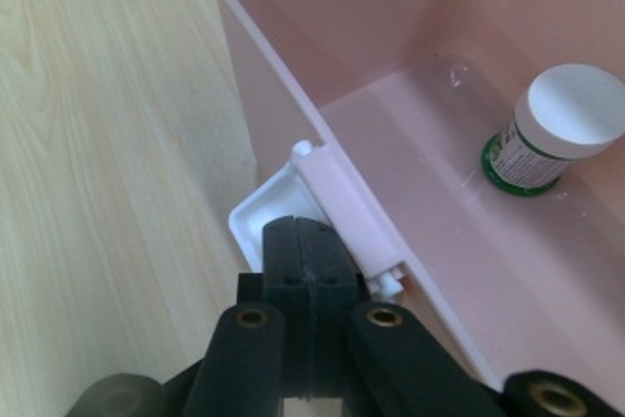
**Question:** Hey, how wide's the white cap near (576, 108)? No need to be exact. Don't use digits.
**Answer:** Forty-two millimetres.

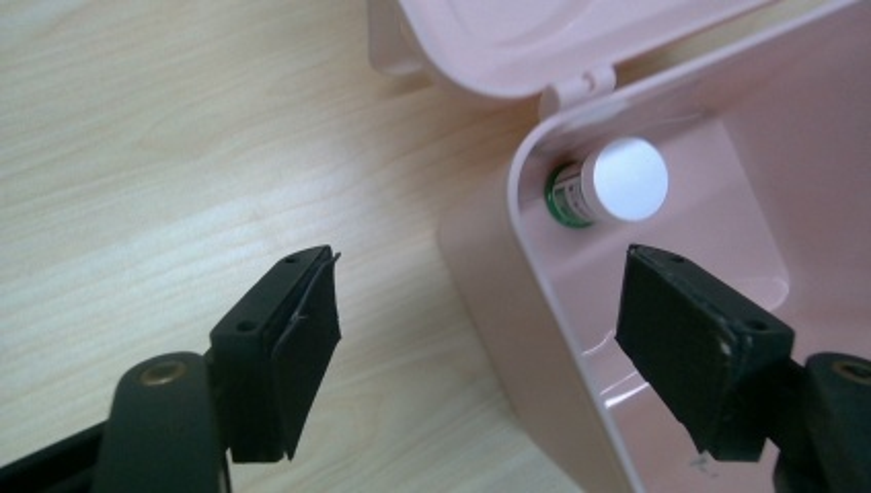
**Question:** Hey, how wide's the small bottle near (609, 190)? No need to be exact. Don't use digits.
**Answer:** Thirty-four millimetres.

